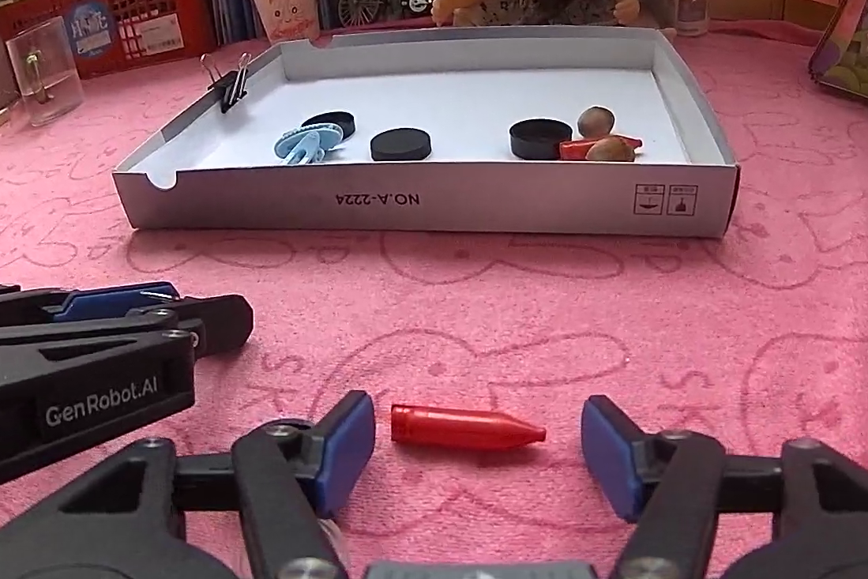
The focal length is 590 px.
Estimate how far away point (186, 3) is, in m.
0.567
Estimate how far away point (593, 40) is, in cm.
41.1
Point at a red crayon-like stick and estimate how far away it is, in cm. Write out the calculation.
Position in the image: (467, 424)
Edges: (390, 423), (546, 436)
Apparent span = √((546 − 390)² + (436 − 423)²) = 157 px
Actual span ≈ 4.6 cm
Depth = focal length × actual span ÷ apparent span = 590 × 4.6 ÷ 157 = 17.3 cm
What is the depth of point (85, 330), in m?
0.118
